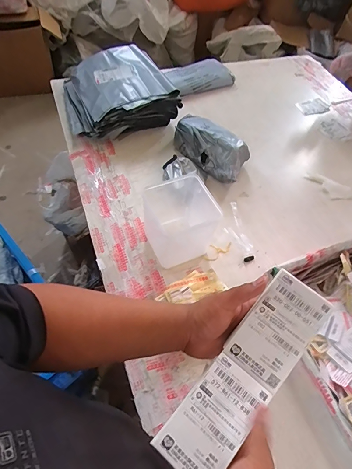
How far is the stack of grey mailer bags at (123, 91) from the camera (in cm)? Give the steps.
Edge pixels: (66, 111), (179, 90)
Actual size ≈ 39.6 cm
Size in pixels = √((179 - 66)² + (111 - 90)²) = 115 px
Focal length ≈ 310 px
Distance = focal length · actual size / size in pixels = 310 · 39.6 / 115 = 106.7 cm
